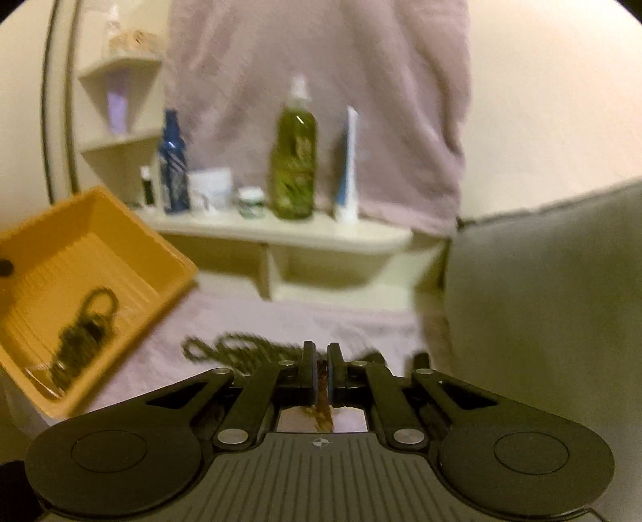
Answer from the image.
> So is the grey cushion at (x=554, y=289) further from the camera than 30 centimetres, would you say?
No
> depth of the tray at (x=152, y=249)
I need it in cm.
Around 36.0 centimetres
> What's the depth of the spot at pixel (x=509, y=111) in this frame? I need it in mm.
Around 305 millimetres
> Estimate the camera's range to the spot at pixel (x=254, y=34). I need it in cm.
Around 28.9 centimetres
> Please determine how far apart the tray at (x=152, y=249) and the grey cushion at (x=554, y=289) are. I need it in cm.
Around 43.5 centimetres
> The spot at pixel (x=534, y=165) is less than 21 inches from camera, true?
Yes
